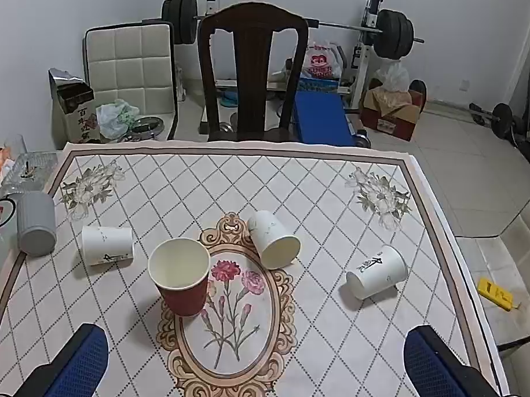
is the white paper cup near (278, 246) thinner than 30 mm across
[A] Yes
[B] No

B

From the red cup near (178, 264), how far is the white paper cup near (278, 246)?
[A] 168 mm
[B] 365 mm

A

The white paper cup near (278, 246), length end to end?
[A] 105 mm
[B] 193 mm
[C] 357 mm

A

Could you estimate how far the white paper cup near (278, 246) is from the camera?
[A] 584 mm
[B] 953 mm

A

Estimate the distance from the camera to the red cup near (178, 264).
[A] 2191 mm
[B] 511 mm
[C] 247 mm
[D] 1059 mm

B

